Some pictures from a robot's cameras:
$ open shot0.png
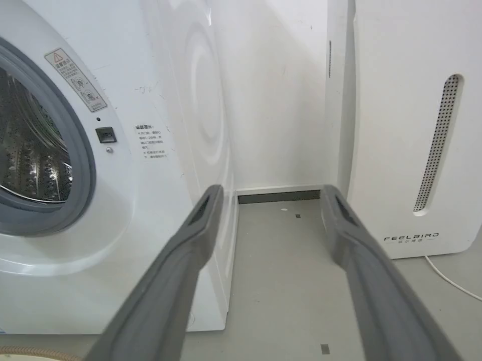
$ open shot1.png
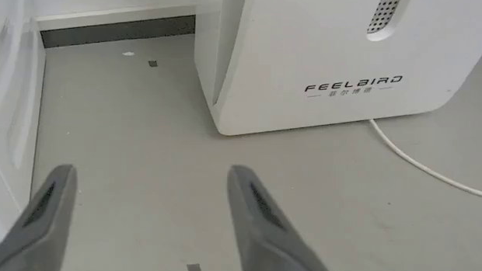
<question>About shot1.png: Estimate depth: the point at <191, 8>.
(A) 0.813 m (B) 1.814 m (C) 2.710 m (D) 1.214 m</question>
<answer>A</answer>
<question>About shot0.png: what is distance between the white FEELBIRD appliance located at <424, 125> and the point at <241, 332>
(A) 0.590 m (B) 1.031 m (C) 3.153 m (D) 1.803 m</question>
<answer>A</answer>
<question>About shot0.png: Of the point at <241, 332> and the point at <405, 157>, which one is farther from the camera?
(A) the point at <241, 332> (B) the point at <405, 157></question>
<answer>A</answer>
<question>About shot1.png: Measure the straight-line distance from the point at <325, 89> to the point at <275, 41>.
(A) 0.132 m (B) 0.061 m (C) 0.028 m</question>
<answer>A</answer>
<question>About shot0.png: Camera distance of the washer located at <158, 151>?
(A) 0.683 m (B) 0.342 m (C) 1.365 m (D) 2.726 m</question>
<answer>B</answer>
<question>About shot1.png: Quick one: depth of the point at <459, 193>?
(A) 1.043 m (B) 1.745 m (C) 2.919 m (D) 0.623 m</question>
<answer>D</answer>
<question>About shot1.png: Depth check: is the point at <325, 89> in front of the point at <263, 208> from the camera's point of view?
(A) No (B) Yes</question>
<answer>A</answer>
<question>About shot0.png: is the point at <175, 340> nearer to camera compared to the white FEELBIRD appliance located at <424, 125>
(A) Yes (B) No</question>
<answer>A</answer>
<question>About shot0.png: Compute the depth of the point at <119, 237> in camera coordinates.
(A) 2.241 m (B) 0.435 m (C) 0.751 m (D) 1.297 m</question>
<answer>B</answer>
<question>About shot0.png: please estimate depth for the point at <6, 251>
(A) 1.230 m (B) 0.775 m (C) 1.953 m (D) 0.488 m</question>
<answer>D</answer>
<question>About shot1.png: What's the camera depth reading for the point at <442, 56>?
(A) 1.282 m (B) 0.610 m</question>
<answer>B</answer>
